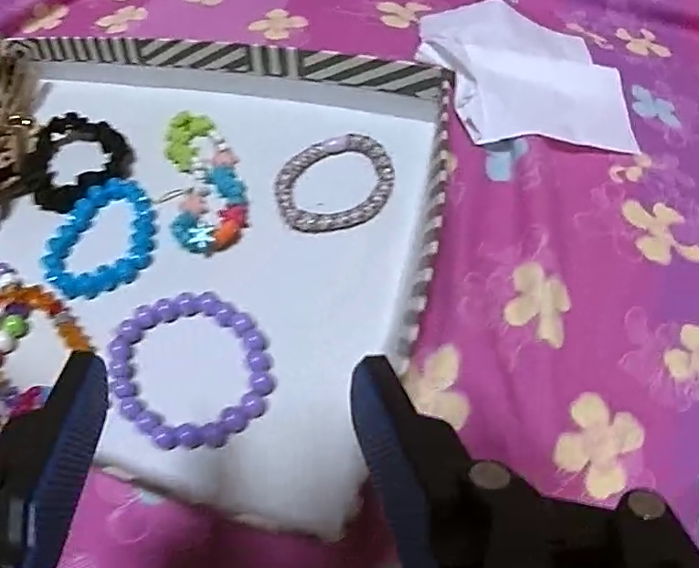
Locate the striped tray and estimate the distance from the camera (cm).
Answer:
(439, 181), 23.2 cm

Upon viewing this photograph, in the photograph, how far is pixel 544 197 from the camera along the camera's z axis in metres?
0.260

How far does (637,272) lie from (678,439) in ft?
0.277

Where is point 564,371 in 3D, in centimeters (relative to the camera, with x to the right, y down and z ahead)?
(9.1, 3.7, 22.0)

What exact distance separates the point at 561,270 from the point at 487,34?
174 millimetres

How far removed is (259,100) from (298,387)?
17.8 centimetres

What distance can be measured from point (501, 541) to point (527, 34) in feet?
1.149

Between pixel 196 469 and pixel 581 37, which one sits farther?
pixel 581 37

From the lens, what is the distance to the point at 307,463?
7.80 inches

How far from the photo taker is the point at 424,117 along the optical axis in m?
0.297

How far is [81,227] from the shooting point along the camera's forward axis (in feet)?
0.832

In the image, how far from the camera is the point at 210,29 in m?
0.366

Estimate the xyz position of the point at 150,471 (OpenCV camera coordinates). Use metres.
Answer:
(-0.071, 0.072, 0.192)

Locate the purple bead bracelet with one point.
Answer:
[192, 370]

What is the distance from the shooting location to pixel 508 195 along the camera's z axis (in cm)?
27.5

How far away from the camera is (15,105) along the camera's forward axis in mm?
293

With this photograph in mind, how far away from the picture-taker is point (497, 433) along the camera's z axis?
0.204m

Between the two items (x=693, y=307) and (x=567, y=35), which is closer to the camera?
(x=693, y=307)

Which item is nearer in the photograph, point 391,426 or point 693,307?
point 391,426
